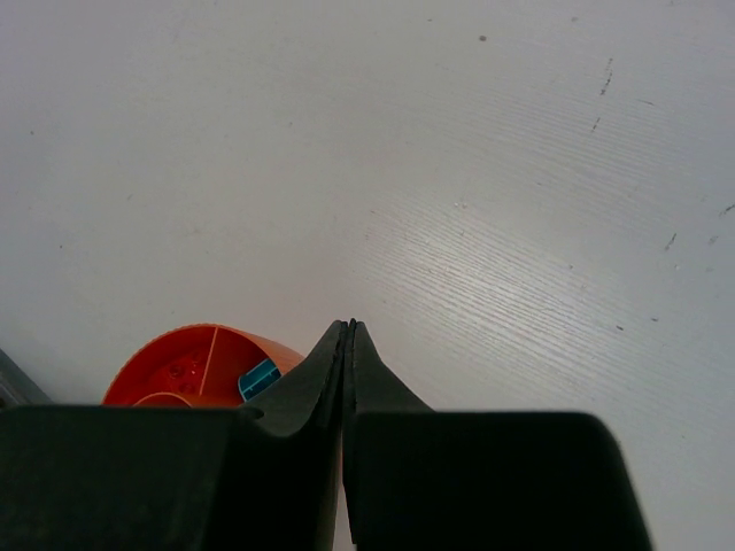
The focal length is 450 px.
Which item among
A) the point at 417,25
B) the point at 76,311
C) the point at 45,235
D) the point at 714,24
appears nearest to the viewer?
the point at 714,24

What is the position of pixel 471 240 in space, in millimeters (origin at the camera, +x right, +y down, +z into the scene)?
(79, -32, 344)

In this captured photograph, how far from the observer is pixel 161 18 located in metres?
0.522

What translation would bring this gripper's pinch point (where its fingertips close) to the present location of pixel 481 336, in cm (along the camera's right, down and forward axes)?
(8.8, 2.3, 17.3)

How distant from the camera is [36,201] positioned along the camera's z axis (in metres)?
0.504

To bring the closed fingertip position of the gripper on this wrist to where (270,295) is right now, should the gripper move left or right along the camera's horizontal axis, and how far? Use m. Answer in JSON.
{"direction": "left", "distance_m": 0.076}

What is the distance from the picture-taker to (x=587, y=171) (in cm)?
33.1

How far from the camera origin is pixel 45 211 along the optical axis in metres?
0.495

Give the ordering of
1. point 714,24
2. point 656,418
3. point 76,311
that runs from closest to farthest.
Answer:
point 656,418 < point 714,24 < point 76,311

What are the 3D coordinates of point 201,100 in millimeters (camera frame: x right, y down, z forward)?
(-174, -190, 467)

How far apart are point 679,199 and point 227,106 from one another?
15.94 inches

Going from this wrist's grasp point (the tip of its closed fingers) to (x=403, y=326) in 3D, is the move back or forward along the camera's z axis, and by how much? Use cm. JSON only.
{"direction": "forward", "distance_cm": 19.3}

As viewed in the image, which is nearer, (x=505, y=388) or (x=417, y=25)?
(x=505, y=388)

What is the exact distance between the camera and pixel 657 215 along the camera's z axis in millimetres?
309

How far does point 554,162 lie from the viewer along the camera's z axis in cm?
34.1

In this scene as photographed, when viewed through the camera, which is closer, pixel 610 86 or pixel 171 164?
pixel 610 86

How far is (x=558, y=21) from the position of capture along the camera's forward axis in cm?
37.1

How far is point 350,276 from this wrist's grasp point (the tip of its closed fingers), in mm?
217

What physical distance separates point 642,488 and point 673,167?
0.713 ft

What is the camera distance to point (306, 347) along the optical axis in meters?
0.361

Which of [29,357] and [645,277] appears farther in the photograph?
[29,357]

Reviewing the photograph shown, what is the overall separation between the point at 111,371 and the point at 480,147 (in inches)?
15.05

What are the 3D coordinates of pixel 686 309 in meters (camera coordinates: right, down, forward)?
(0.207, 0.018, 0.289)

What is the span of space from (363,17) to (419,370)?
1.114 ft

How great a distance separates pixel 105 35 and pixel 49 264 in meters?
0.294

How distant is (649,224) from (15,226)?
626 mm

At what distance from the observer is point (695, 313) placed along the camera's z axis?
287 millimetres
